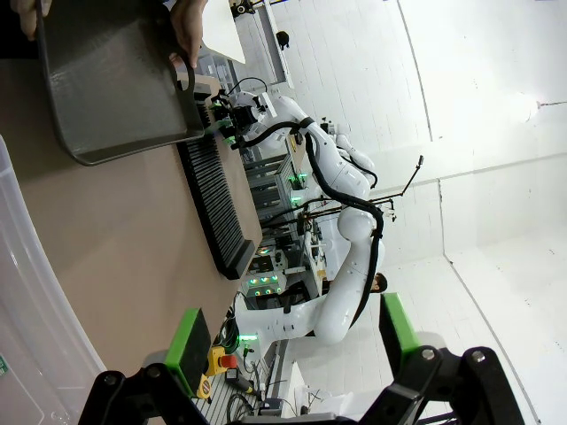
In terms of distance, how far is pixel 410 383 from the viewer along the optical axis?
8.6 cm

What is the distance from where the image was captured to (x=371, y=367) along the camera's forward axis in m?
3.177

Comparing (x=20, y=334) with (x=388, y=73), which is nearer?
(x=20, y=334)

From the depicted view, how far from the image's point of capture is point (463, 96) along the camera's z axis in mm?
3645

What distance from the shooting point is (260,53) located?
11.513ft

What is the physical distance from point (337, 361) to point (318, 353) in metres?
0.284

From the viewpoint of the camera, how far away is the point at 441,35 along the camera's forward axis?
3383 mm

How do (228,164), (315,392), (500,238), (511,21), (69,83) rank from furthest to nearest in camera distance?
(500,238) > (511,21) > (315,392) > (228,164) > (69,83)

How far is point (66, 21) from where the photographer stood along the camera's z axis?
29.9cm

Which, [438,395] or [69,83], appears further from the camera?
[69,83]

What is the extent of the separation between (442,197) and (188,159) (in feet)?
14.249

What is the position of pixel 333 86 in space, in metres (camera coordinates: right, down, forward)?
(0.642, -1.681, 3.862)

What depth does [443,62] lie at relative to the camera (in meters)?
3.524

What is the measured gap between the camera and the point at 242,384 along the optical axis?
960 millimetres

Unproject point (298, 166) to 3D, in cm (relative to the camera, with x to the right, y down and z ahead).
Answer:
(12.1, -42.4, 263.2)

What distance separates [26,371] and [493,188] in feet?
16.890

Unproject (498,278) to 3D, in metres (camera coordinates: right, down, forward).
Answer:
(2.905, 0.828, 3.618)

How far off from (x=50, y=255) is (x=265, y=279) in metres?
2.646

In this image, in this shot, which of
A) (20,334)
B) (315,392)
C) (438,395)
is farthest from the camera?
(315,392)

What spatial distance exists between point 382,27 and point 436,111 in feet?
4.320

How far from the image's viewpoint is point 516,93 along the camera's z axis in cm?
346.7

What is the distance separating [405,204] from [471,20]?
9.306 ft
